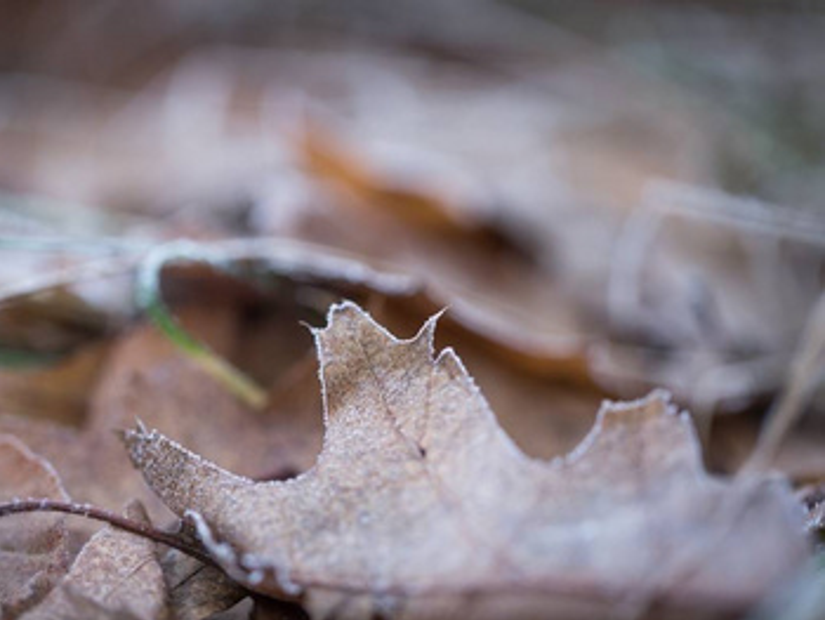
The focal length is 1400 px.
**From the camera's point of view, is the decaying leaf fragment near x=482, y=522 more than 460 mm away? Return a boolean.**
false

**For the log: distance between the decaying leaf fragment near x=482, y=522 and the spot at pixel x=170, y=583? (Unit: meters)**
approximately 0.054 m

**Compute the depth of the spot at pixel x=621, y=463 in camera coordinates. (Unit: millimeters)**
approximately 210 mm

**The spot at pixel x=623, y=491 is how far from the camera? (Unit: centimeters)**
approximately 20.7 cm

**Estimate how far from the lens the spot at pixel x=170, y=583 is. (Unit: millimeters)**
approximately 231 mm

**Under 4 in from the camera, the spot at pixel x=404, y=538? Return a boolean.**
false

